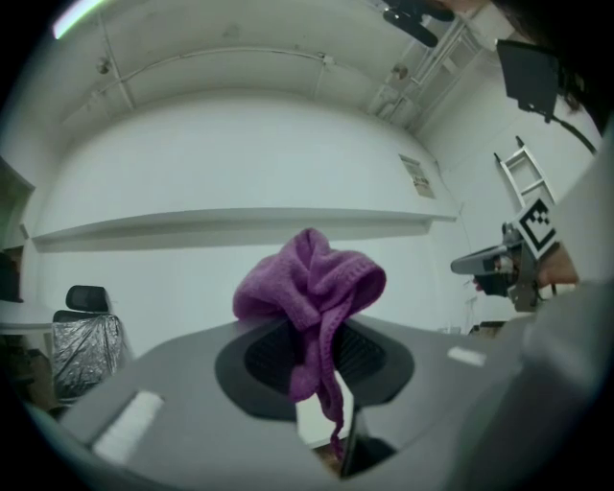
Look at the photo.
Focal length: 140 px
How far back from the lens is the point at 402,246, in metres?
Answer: 0.910 metres
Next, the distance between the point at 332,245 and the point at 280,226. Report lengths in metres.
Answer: 0.294 metres
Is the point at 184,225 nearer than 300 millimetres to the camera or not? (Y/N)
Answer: N
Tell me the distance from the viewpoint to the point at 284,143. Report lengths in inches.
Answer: 28.5 inches
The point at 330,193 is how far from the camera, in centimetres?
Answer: 69.0 centimetres
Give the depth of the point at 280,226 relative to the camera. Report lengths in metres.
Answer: 0.728 metres
